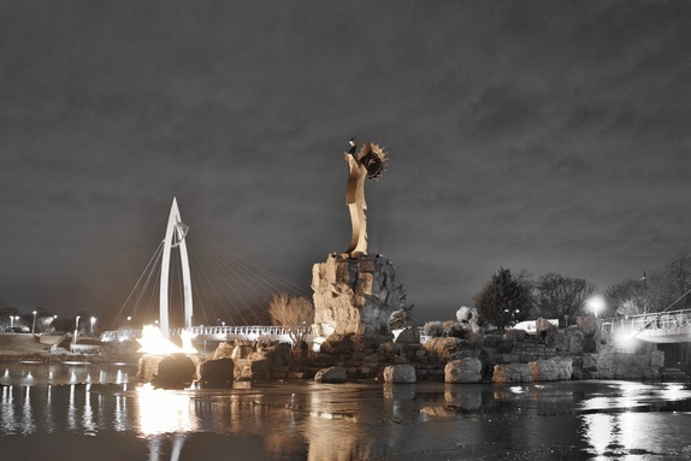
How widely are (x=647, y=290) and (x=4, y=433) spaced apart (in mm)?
72886

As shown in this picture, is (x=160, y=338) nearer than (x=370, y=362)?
No

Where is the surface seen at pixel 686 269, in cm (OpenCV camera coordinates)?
(3892, 442, 6950)

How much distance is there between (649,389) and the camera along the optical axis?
3157cm

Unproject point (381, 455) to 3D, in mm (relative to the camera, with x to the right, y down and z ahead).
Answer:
(618, 3924, 10571)

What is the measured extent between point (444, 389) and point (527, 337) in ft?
79.7

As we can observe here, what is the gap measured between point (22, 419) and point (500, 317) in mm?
70835

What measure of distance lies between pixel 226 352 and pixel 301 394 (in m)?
18.5

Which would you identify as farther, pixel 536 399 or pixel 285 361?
pixel 285 361

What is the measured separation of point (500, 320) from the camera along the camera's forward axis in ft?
262

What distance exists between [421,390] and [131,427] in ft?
55.5

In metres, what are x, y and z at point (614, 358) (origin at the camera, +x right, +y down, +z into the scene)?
(20.70, 9.84, 46.83)

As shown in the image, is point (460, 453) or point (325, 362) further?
point (325, 362)

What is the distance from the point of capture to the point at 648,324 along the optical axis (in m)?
52.1

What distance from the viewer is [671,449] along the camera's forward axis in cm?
1155

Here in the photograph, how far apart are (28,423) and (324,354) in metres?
30.2

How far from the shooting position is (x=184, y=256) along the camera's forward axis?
7016 cm

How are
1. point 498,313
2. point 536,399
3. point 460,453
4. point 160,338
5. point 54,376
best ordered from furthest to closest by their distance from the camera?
point 498,313
point 160,338
point 54,376
point 536,399
point 460,453

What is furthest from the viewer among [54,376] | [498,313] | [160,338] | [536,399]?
[498,313]

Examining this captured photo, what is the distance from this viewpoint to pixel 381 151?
5644cm

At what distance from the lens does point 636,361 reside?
47.4 m

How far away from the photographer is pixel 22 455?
1007 cm

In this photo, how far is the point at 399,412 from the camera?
59.2 feet
